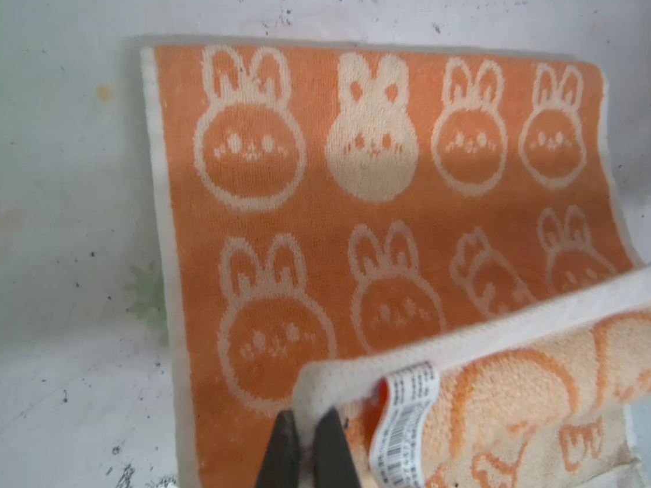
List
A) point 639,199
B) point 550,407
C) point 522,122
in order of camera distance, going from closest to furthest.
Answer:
point 550,407
point 522,122
point 639,199

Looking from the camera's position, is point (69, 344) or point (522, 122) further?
point (522, 122)

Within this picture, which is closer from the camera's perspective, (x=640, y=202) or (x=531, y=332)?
(x=531, y=332)

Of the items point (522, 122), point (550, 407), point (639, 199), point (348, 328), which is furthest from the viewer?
point (639, 199)

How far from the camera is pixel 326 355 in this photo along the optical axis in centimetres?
17.4

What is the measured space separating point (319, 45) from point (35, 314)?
163mm

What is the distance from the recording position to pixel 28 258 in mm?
143

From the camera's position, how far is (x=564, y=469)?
24.3 centimetres

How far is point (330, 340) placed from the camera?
0.577 ft

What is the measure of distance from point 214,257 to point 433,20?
0.169 m

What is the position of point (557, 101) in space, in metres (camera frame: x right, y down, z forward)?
(0.135, -0.078, 0.230)

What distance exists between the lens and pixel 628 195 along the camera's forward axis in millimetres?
268

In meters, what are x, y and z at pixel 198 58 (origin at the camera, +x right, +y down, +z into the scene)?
(-0.052, -0.070, 0.151)

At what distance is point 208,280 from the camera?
6.29 inches

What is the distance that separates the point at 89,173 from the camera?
0.493ft

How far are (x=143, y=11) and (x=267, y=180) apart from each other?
85mm

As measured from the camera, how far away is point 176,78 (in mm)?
148

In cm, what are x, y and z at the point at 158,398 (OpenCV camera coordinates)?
(-6.8, 5.8, 16.1)

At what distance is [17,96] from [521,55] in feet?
0.851

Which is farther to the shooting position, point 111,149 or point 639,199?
point 639,199

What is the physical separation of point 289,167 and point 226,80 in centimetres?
4.3

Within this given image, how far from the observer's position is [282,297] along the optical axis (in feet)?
0.561

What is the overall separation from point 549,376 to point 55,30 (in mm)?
215
